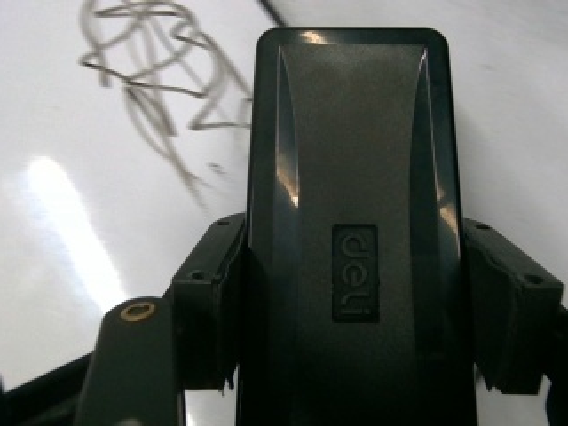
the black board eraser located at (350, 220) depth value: 77 millimetres
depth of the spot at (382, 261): 74 millimetres
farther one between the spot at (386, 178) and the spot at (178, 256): the spot at (178, 256)
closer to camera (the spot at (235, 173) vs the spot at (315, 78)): the spot at (315, 78)
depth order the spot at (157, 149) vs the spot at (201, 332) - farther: the spot at (157, 149)
